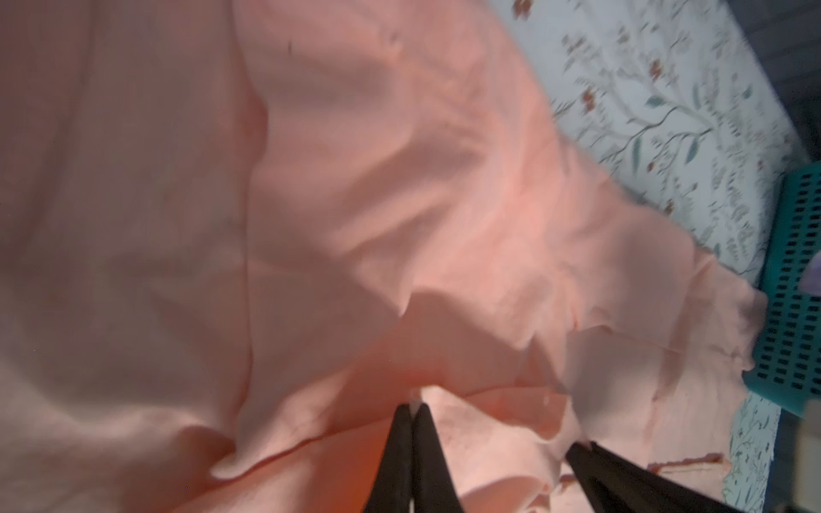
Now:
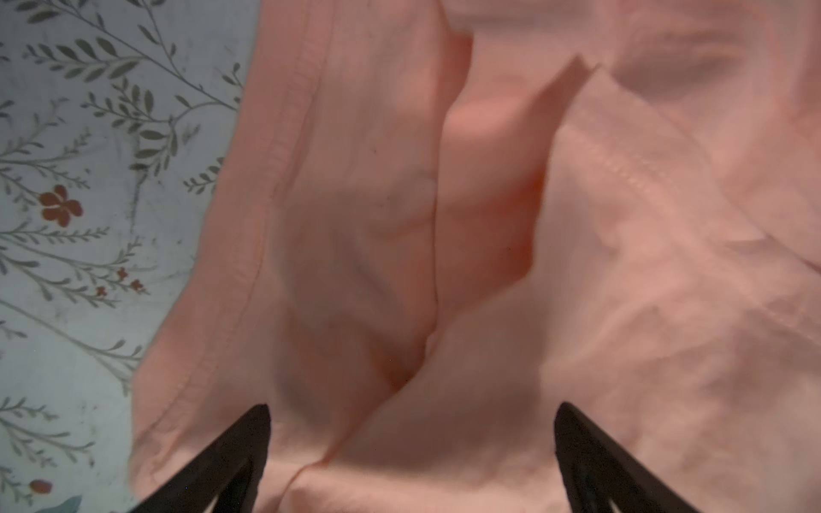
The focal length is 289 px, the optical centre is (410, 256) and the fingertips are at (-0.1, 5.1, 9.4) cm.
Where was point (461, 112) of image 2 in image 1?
[268, 170]
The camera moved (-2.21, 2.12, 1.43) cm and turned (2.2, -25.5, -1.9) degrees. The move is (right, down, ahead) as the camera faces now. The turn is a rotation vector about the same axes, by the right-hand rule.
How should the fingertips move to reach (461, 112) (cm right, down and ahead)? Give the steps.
Same point in image 1: (268, 170)
Lens distortion: small
Without the rotation = (268, 170) rotated by (-2.2, 25.5, 1.9) degrees = (410, 188)
Shift in y = 188 - 112 = 76 px
Pixels from centre = 188 - 256 = -68 px
Depth = (focal length * move down - pixels from centre * move ahead) / shift = (289 * 2.12 - (-68) * 1.43) / 76 = (612.68 - (-97.24)) / 76 = 709.92 / 76 = 9.3 cm
Right of the camera ~ 1.6 cm
Down from the camera ~ -4.4 cm
Offset = (right, down, depth) - fingertips = (1.6, -4.4, 9.3) - (-0.1, 5.1, 9.4) = (1.7, -9.5, -0.1) cm
If I closed now, would that point be between the fingertips? no
